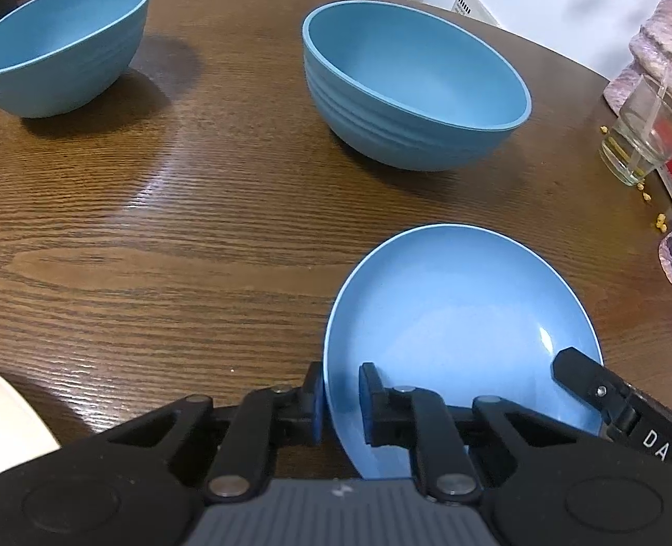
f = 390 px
Along the viewing axis, the point at (206, 83) lies beyond the point at (443, 266) by 7.1 cm.
Along the viewing axis, the point at (359, 95) lies beyond the point at (653, 430) by 8.3 cm.
Along the viewing axis, the point at (237, 149) lies beyond the point at (112, 223) by 4.4 cm.
The point at (436, 306) has a depth from the camera of 19.5 cm.
The real-world distance between the point at (653, 430) and the point at (112, 223) is approximately 27.7 cm.
